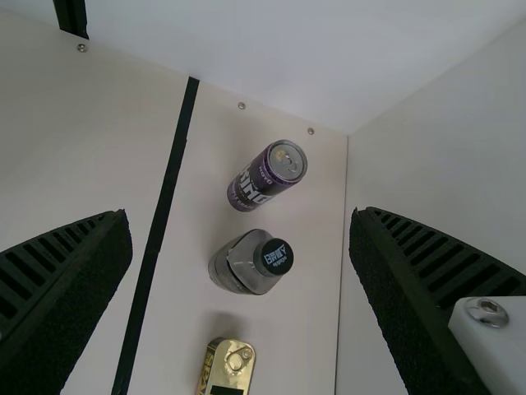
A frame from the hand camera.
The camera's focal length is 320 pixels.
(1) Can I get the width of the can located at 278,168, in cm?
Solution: That'd be about 5.2 centimetres.
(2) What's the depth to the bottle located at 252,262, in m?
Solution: Somewhere near 0.349 metres.
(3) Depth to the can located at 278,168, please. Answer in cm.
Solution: Its depth is about 38.2 centimetres.
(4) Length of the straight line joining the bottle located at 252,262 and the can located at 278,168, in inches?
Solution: It's about 4.5 inches.
